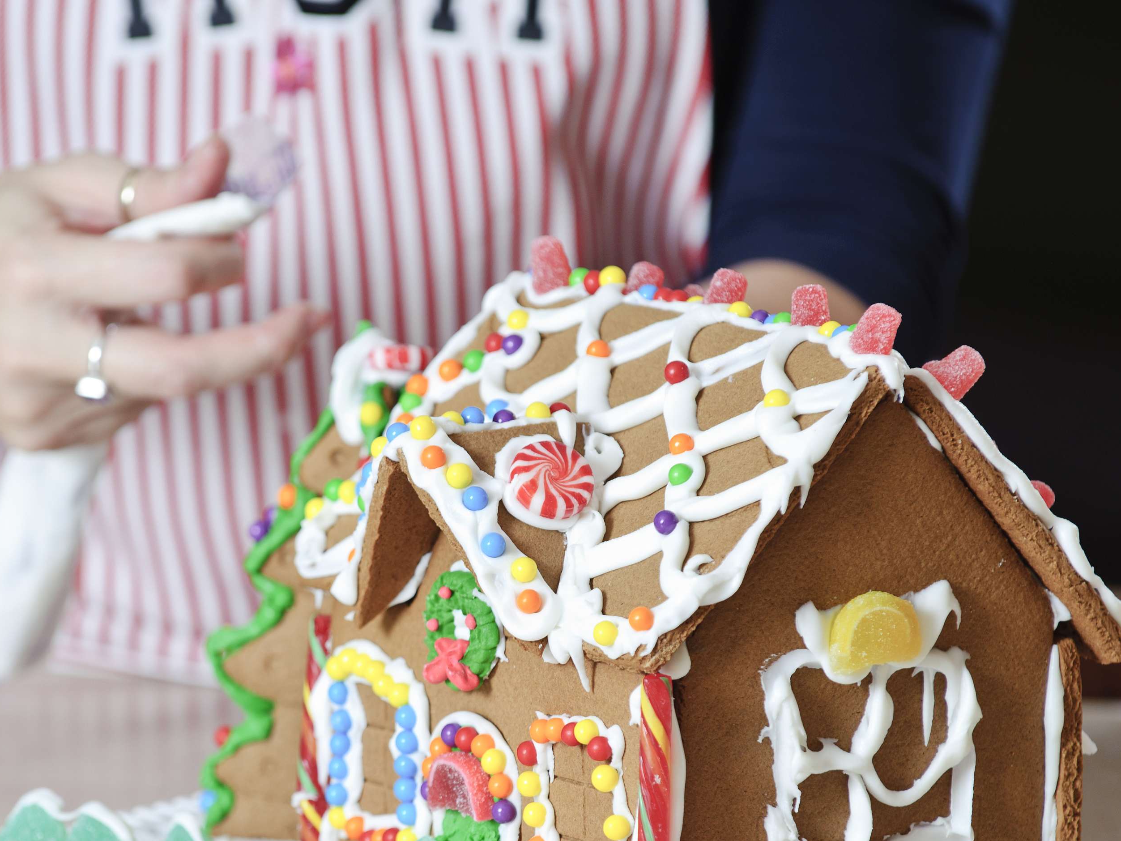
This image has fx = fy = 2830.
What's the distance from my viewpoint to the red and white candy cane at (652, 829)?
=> 65.8 cm
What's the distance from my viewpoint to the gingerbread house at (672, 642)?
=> 64.7 cm
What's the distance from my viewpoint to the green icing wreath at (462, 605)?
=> 70.8 cm
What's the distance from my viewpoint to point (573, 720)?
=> 68.3 cm
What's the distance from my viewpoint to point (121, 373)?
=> 91.7 cm
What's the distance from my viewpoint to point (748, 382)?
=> 69.0 cm
